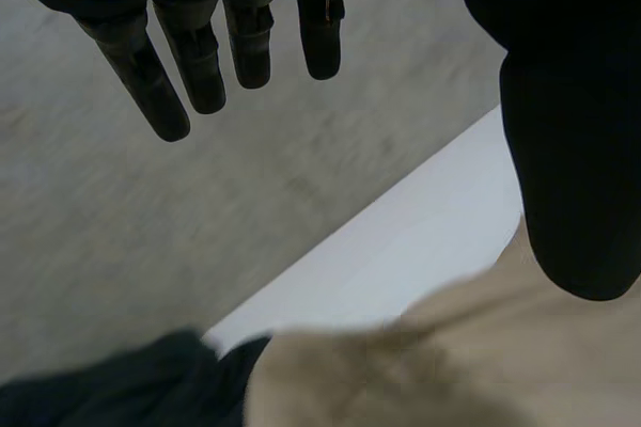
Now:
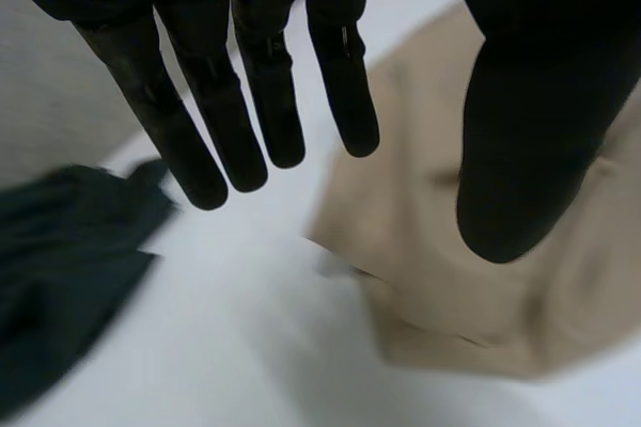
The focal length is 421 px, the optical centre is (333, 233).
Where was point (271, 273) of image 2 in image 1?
out of view
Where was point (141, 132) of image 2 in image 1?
[247, 297]
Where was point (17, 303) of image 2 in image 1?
out of view
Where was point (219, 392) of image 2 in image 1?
out of view
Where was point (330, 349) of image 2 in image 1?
out of view
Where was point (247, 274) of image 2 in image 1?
out of view
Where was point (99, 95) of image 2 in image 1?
[216, 264]
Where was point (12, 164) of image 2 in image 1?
[133, 326]
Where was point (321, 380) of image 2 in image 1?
out of view
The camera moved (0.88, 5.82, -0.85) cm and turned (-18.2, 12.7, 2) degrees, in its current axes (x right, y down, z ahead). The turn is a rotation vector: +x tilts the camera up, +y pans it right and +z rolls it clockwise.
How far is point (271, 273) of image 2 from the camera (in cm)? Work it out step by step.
Match in image 1: out of view, so can't triangulate
Estimated depth ≈ 32.5 cm
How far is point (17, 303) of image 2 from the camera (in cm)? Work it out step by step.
Match in image 1: out of view, so can't triangulate
Estimated depth ≈ 35.0 cm
